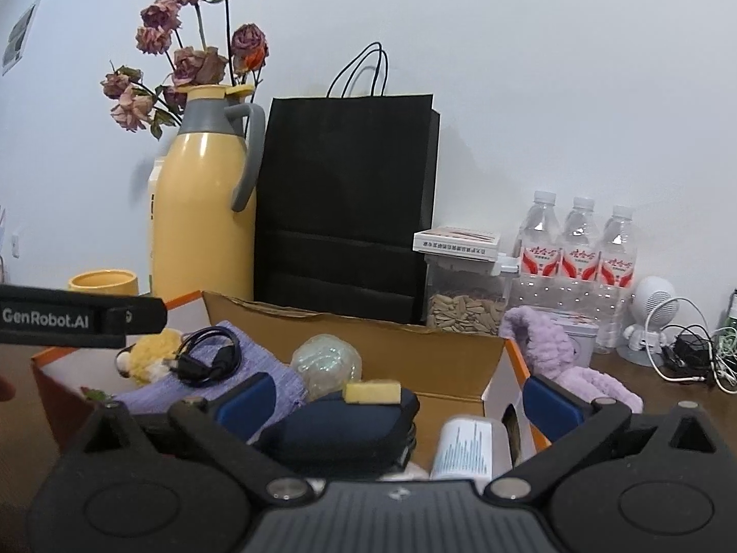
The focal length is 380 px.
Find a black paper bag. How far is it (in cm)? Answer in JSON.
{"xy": [350, 167], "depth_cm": 49.2}
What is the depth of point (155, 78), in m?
0.64
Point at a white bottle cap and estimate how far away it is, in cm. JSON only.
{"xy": [541, 197], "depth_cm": 51.7}
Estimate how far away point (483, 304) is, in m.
0.47
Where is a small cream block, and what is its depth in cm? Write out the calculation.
Pixel: (381, 391)
Opposite edges: (342, 392), (400, 392)
Apparent span = 400 - 342 = 58 px
Real span ~ 3.2 cm
Distance = focal length * real span / apparent span = 380 * 3.2 / 58 = 21.0 cm
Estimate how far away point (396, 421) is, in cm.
18.5
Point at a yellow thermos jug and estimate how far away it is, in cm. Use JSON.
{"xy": [205, 190], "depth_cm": 38.2}
